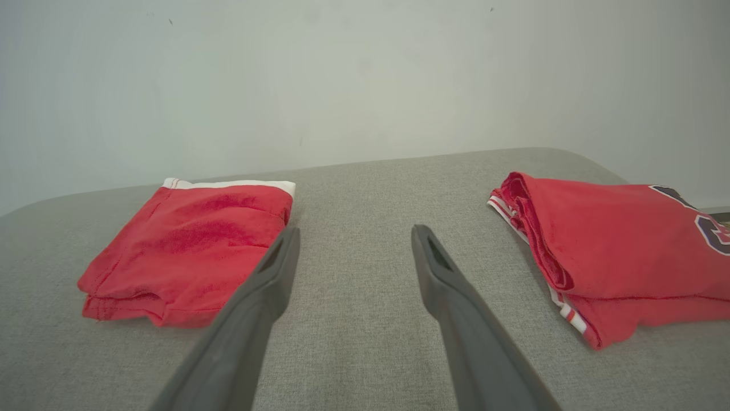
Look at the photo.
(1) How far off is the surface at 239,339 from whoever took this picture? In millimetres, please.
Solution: It's about 64 millimetres away.
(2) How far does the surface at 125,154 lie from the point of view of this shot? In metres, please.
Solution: Somewhere near 0.615 metres.
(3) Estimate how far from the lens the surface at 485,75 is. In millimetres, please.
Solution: Around 533 millimetres.
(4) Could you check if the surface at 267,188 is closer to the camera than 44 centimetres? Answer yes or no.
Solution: yes
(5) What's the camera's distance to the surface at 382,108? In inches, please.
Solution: It's 22.3 inches away.
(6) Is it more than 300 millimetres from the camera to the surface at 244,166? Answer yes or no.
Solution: yes
